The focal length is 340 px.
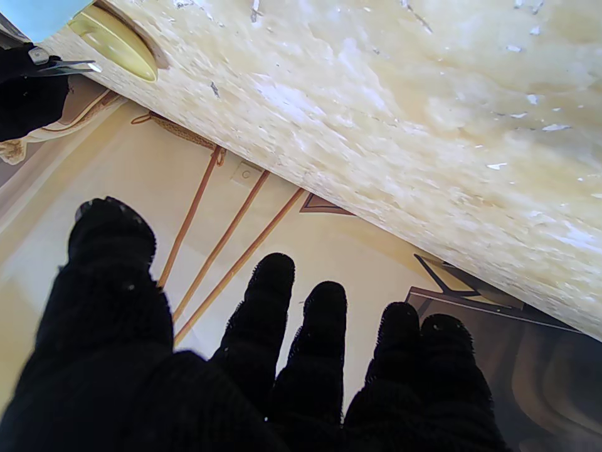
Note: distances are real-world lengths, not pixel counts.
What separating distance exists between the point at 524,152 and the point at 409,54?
0.282 ft

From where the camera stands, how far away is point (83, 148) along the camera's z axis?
618mm

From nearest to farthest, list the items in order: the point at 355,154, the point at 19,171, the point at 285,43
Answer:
the point at 285,43, the point at 355,154, the point at 19,171

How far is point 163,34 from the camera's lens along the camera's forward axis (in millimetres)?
290

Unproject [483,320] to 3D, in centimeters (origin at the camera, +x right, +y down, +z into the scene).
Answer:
(28.1, 14.6, 53.5)

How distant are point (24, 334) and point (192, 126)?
16.51 inches

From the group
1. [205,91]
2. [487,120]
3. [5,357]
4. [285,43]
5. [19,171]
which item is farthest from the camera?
[19,171]

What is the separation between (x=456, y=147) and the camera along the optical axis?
22.1cm

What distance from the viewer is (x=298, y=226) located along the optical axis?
57.5cm

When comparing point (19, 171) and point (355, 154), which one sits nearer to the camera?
point (355, 154)

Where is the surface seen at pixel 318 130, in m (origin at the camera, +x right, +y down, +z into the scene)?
(0.016, -0.085, 0.309)

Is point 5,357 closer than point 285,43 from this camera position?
No

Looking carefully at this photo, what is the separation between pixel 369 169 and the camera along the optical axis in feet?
1.092

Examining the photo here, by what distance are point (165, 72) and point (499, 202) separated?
35.6cm

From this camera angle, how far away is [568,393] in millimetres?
490

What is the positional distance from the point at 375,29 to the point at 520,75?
0.217ft

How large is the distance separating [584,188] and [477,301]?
0.384 m

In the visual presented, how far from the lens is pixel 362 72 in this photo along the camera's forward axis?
0.656 ft

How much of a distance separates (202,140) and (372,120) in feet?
1.487

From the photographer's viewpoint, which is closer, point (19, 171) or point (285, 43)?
point (285, 43)

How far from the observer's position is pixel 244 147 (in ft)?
1.636

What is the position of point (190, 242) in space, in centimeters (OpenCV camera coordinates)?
(-19.0, 2.8, 58.3)

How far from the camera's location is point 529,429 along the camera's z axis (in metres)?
0.487
